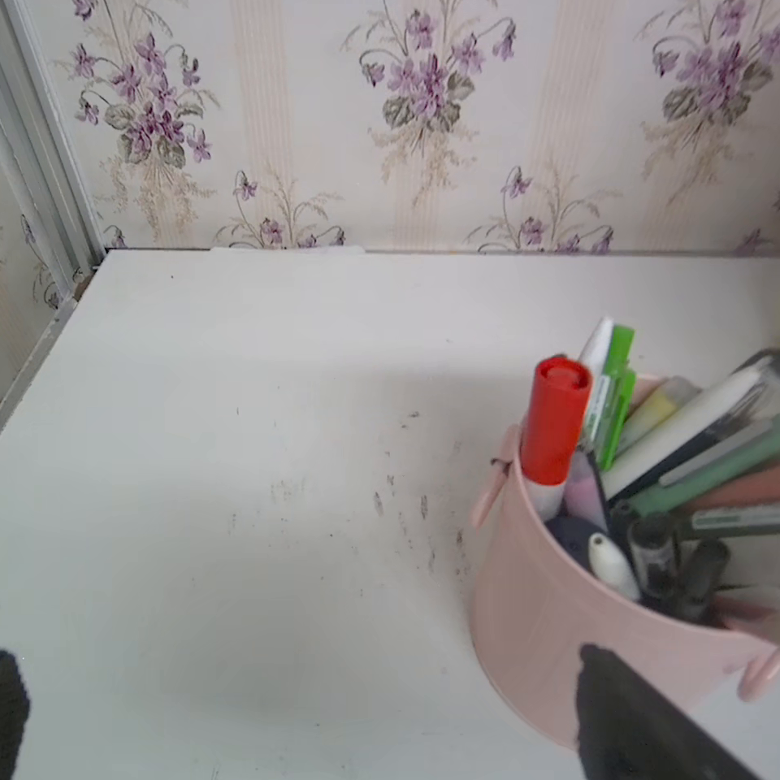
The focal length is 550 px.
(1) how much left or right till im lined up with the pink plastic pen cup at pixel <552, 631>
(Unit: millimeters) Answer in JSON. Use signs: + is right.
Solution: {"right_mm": 81}
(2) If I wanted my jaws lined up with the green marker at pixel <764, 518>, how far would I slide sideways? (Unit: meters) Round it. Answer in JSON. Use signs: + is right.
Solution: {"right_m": 0.14}
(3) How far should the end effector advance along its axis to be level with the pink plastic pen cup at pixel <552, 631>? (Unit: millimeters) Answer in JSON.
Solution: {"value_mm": 64}
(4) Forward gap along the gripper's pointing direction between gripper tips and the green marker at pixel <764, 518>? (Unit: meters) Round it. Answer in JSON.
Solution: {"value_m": 0.07}
